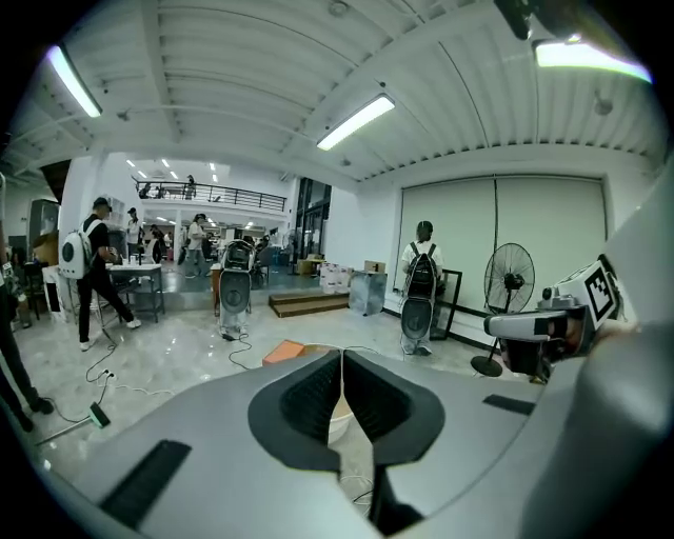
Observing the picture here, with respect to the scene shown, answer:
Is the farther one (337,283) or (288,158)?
(337,283)

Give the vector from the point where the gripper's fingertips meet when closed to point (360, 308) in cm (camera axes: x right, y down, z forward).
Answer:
(39.4, 67.7, 286.0)

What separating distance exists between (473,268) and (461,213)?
0.91m

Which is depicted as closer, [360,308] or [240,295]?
[240,295]

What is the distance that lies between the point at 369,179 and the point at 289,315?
3332mm

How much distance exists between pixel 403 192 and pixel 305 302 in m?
3.00

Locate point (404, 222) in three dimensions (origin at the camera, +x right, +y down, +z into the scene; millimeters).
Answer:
(1317, -970, 3014)

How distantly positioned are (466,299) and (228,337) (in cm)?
338.7

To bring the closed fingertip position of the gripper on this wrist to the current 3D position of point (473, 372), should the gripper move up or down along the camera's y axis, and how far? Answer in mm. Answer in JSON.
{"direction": "down", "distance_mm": 1084}

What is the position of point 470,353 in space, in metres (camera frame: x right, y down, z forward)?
(1.765, 1.118, 1.655)

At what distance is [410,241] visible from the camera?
9.621ft

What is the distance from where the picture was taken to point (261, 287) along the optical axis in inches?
118.70

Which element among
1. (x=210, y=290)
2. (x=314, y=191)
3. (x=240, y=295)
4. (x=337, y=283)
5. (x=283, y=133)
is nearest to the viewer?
(x=240, y=295)

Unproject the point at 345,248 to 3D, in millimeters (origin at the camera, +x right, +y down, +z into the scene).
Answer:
(170, -573, 4168)

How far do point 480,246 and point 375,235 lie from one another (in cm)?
202.4

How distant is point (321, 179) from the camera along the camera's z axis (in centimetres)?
314.2

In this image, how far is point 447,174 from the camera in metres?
2.05

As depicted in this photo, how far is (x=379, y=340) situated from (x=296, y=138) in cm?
324.5

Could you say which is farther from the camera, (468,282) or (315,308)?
(315,308)

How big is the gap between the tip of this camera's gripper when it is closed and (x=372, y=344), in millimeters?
2084

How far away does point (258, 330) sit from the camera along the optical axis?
1.98 meters

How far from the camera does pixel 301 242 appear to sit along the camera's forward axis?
21.399 ft

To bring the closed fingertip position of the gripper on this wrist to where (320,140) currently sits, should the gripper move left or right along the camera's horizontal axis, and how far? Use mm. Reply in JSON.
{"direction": "left", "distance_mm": 257}

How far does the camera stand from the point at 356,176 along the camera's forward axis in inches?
131.27

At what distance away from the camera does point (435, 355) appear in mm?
1683

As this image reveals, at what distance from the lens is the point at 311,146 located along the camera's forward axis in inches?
90.76

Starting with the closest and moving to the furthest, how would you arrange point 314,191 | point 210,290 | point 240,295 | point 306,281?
point 240,295, point 210,290, point 306,281, point 314,191
